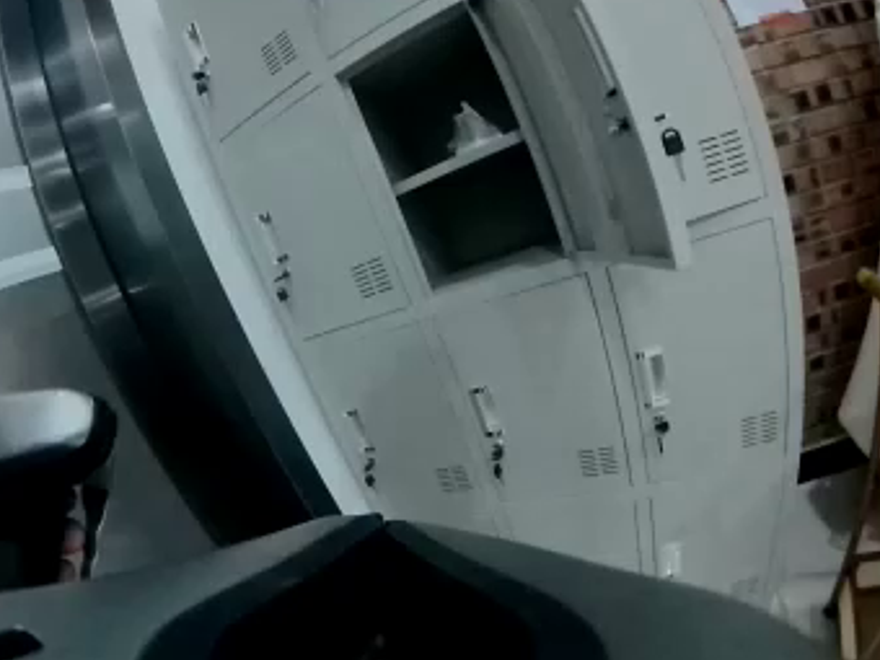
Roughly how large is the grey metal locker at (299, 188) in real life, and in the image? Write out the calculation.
Physical span ≈ 42.6 cm
Edges: (276, 114), (343, 323)
Apparent span = √((343 − 276)² + (323 − 114)²) = 219 px
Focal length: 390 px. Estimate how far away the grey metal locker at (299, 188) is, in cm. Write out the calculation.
Depth = focal length × physical span ÷ apparent span = 390 × 42.6 ÷ 219 = 75.9 cm
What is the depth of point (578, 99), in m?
0.375
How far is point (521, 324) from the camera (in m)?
0.631
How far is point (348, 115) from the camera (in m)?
0.616
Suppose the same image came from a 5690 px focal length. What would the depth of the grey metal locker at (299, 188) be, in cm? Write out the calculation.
Depth = focal length × physical span ÷ apparent span = 5690 × 42.6 ÷ 219 = 1106.8 cm
